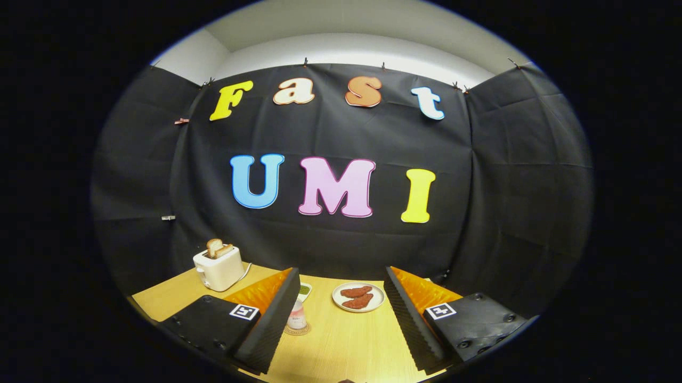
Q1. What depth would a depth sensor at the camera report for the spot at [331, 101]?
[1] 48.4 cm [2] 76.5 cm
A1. 2

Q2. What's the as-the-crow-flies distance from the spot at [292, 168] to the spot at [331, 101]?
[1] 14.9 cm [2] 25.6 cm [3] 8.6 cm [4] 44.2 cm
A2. 4

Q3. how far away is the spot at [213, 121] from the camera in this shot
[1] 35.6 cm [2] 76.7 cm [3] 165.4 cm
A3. 2

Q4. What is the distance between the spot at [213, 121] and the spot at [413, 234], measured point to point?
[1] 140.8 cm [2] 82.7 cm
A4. 1

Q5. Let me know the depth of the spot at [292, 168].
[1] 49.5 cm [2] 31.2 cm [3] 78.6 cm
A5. 3

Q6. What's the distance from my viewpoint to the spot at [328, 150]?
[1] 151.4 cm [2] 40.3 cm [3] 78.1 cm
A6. 3

